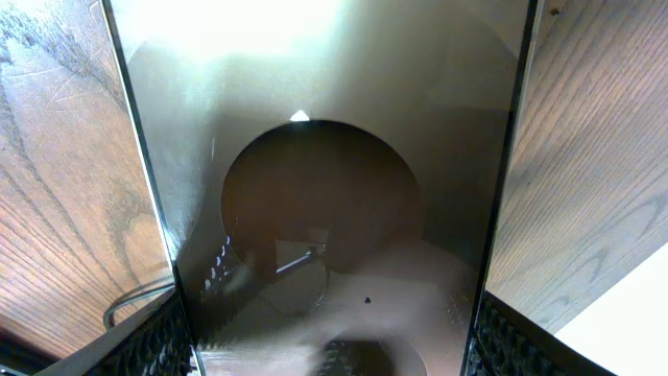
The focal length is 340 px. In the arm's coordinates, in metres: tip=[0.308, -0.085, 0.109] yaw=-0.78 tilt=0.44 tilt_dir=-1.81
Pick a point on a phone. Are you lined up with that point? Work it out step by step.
Phone: pixel (326, 109)
Spot straight below the gripper: (333, 308)
Error right in the picture ≈ 0.005 m (as if seen from straight overhead; perspective puts the point's pixel left of the landing spot)
Error up in the picture ≈ 0.049 m
Picture right, in the arm's axes = (cos(yaw), sin(yaw)) = (cos(-0.78), sin(-0.78)) = (0.711, -0.703)
Picture up, in the arm's axes = (-sin(yaw), cos(yaw)) = (0.703, 0.711)
Move = error right * picture right + error up * picture up = 0.005 * (0.711, -0.703) + 0.049 * (0.703, 0.711) = (0.038, 0.031) m
Target = tip + move = (0.308, -0.085) + (0.038, 0.031) = (0.346, -0.054) m
Length of the move = sqrt(0.038^2 + 0.031^2) = 0.049 m
Lined up (within 0.02 m)? 0.049 >= 0.02, so no
